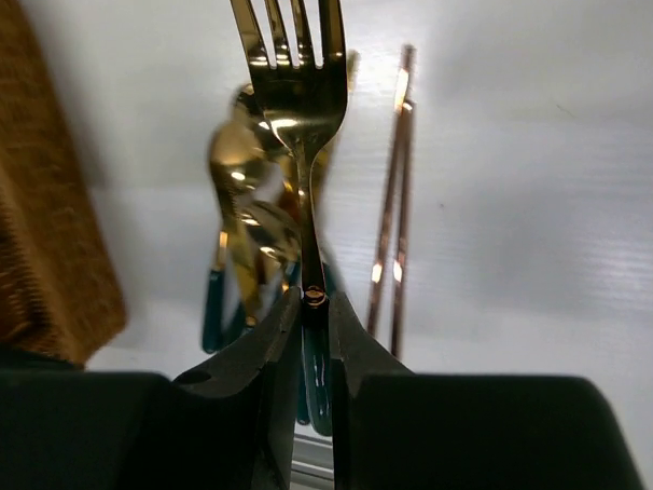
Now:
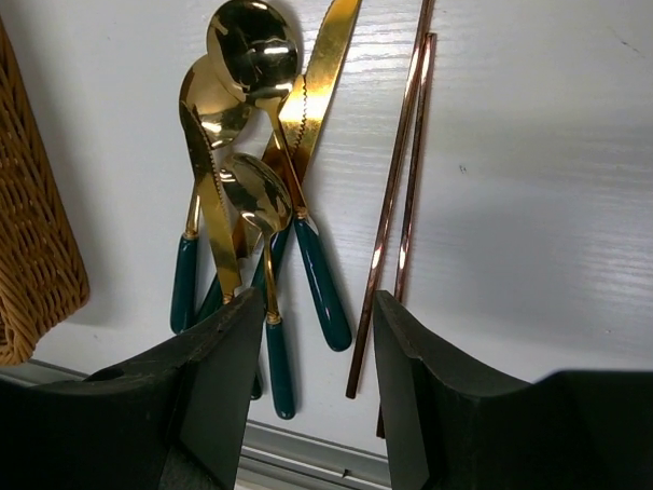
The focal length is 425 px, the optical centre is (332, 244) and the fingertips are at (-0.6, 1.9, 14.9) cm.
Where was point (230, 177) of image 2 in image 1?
[250, 219]
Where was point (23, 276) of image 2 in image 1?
[76, 307]
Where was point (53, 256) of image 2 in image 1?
[98, 288]
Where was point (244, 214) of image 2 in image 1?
[263, 248]
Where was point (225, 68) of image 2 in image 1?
[247, 132]
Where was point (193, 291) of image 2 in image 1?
[220, 315]
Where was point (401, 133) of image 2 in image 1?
[389, 178]
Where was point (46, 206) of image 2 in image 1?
[92, 245]
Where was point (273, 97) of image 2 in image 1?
[284, 154]
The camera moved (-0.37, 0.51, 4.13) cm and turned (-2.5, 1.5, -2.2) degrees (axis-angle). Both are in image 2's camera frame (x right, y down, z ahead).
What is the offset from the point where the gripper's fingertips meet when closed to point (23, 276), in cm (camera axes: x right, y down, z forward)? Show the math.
In image 1: (76, 307)
Lens distortion: small
Corrected for the turn = (76, 307) rotated by (2.5, -1.5, 2.2) degrees = (60, 279)
Shift in x = 60 − 23 = 37 px
Pixels from centre = 60 − 332 = -272 px
Depth = (focal length × move right − pixels from centre × move ahead) ÷ shift = (425 × (-0.37) − (-272) × 4.13) ÷ 37 = (-157.25 − (-1123.36)) ÷ 37 = 966.11 ÷ 37 = 26.1 cm
Right of the camera ≈ -19.4 cm
Down from the camera ≈ 2.0 cm
Offset = (right, down, depth) − fingertips = (-19.4, 2.0, 26.1) − (-0.6, 1.9, 14.9) = (-18.8, 0.1, 11.2) cm
Is that point where the fingertips would close? no
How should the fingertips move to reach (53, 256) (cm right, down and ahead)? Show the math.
In image 1: (98, 288)
Lens distortion: small
Corrected for the turn = (98, 288) rotated by (2.5, -1.5, 2.2) degrees = (83, 261)
Shift in x = 83 − 53 = 30 px
Pixels from centre = 83 − 332 = -249 px
Depth = (focal length × move right − pixels from centre × move ahead) ÷ shift = (425 × (-0.37) − (-249) × 4.13) ÷ 30 = (-157.25 − (-1028.37)) ÷ 30 = 871.12 ÷ 30 = 29.0 cm
Right of the camera ≈ -19.3 cm
Down from the camera ≈ 0.9 cm
Offset = (right, down, depth) − fingertips = (-19.3, 0.9, 29.0) − (-0.6, 1.9, 14.9) = (-18.7, -1.0, 14.1) cm
Is that point where the fingertips would close? no
